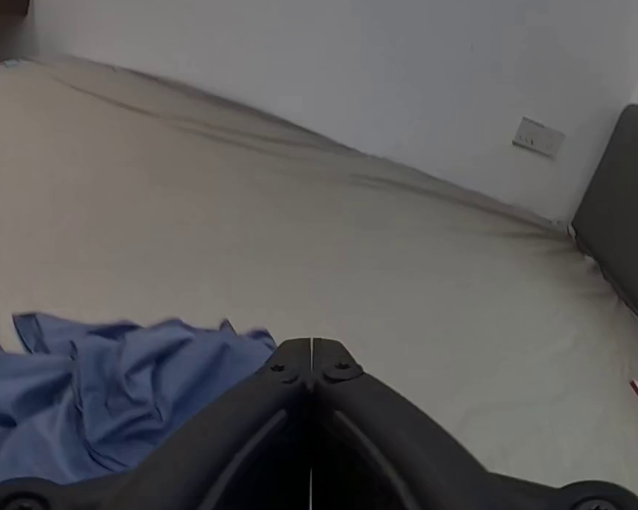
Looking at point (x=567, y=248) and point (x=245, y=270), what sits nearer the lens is point (x=245, y=270).
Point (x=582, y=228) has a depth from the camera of 124.2 cm.
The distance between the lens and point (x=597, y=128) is 119.4 cm.
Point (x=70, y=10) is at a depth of 120.7 cm.
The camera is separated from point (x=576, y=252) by 116.4 cm.
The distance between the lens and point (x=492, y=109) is 122.2 cm.
